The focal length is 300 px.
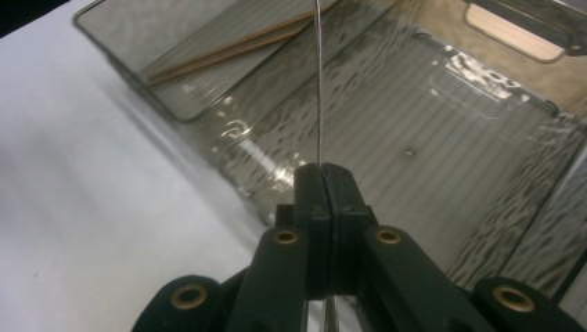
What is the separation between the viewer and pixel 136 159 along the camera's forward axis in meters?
0.269

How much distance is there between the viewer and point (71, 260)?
23.5 centimetres

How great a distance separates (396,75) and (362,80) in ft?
0.123

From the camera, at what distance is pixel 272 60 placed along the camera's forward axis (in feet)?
0.692

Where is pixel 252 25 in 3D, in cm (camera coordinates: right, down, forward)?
(-4.4, -15.4, 33.0)

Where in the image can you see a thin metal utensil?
(319,83)

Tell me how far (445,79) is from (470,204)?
12.5 centimetres

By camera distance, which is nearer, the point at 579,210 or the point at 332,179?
the point at 332,179

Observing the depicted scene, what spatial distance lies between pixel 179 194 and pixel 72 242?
0.298 ft

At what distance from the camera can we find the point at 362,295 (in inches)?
2.91

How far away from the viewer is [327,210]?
0.077m

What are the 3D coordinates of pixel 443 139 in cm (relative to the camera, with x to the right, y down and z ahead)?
(13.2, -2.4, 26.2)

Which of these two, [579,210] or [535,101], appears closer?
[579,210]

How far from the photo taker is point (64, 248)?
0.785ft

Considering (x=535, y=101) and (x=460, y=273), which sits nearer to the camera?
(x=460, y=273)

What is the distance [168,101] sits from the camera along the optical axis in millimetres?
292

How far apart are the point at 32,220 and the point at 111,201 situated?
65 mm

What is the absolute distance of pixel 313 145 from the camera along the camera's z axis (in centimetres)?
26.5
